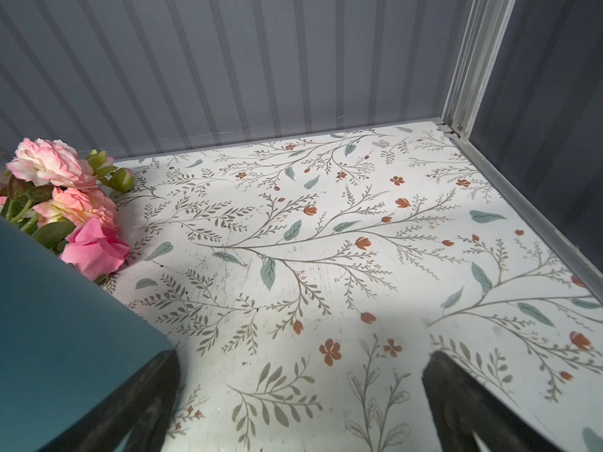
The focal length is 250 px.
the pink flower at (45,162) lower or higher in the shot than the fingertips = Higher
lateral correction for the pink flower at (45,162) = Left 9.8 inches
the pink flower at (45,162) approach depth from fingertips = 6.9 inches
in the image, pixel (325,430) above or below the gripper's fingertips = Below
